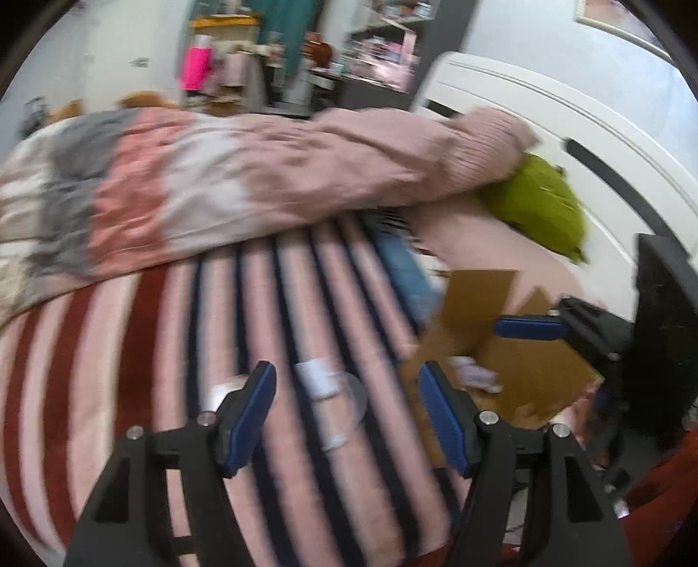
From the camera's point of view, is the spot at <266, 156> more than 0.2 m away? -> yes
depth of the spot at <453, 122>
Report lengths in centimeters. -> 50.9 cm
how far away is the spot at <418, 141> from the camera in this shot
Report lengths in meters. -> 0.433 m
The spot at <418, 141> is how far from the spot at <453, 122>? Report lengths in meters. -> 0.188 m
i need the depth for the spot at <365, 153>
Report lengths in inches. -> 18.1 in
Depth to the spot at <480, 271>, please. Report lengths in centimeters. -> 27.5 cm
